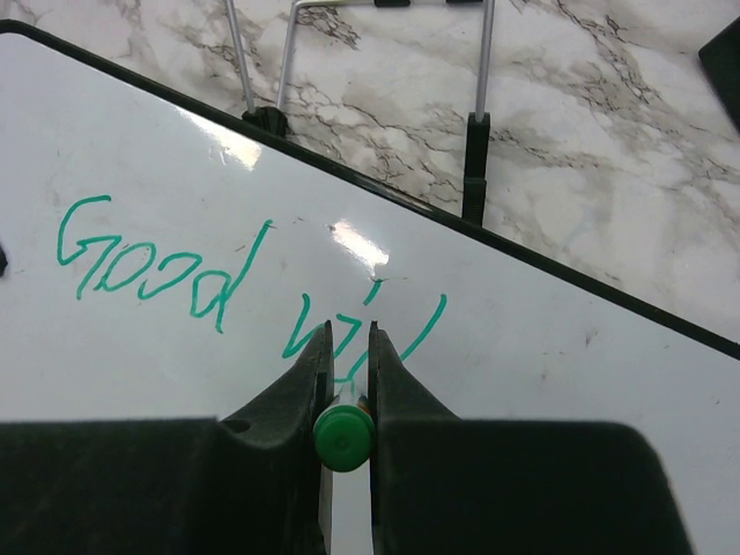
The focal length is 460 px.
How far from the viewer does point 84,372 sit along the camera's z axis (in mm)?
222

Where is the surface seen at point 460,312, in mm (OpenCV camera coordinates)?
(37, 14, 193)

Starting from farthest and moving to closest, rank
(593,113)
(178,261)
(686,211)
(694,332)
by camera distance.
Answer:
(593,113) → (686,211) → (178,261) → (694,332)

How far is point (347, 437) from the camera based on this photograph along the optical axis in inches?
3.04

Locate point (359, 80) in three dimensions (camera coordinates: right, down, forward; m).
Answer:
(-0.010, -0.147, 0.332)

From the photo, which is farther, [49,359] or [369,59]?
[369,59]

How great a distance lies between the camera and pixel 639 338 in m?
0.184

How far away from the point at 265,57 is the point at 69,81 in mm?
168

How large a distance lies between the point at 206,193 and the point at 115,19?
0.967ft

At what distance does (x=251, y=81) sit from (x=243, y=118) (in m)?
0.073

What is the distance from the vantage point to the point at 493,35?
321 millimetres

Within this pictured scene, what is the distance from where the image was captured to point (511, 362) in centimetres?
19.3

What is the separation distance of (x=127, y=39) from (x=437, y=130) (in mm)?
278

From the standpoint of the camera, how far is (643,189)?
0.283m

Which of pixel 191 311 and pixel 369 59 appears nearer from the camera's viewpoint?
pixel 191 311

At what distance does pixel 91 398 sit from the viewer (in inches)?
8.79

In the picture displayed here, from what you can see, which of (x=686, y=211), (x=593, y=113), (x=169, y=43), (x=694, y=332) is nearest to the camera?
(x=694, y=332)

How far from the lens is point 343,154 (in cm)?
32.3

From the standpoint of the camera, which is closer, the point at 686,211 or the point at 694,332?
the point at 694,332

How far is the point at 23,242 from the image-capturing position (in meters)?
0.222

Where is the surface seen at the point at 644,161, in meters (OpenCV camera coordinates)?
(0.173, -0.075, 0.286)

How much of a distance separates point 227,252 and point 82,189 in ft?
0.264

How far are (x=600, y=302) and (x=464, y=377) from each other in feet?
0.210
